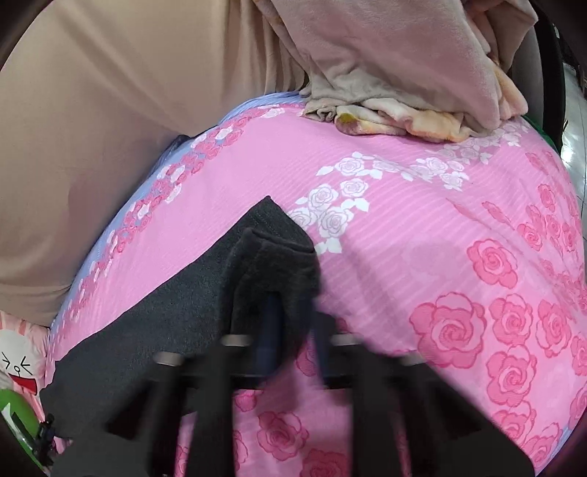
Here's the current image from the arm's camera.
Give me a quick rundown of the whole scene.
A pink sheet with a rose pattern covers a bed-like surface, and a dark piece of fabric lies across it on the left. Beige fabric is bunched at the top right, and a large smooth beige surface fills the upper left. Blurry dark gripper parts show at the bottom edge.
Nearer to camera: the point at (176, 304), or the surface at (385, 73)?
The point at (176, 304)
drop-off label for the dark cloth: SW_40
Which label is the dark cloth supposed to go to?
The dark cloth goes to SW_40.
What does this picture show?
A wrist-camera view of a dark cloth lying on a pink rose-patterned sheet, with beige fabric piled near the top.
